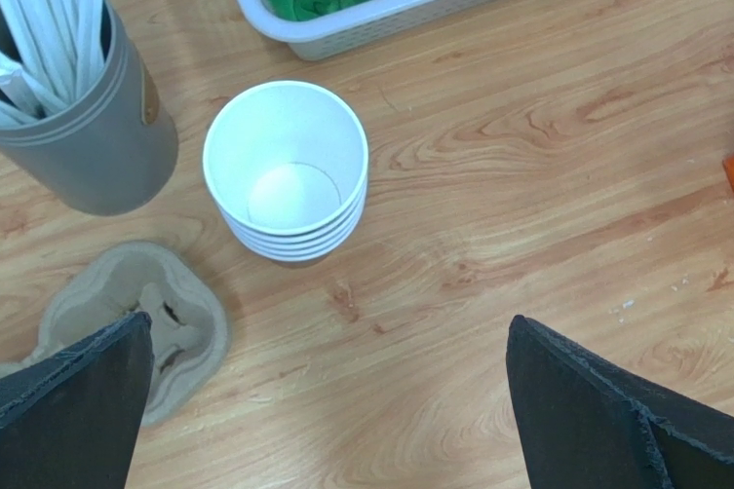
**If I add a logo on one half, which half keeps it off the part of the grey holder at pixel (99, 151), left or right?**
right

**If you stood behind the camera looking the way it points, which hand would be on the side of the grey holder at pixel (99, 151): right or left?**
left

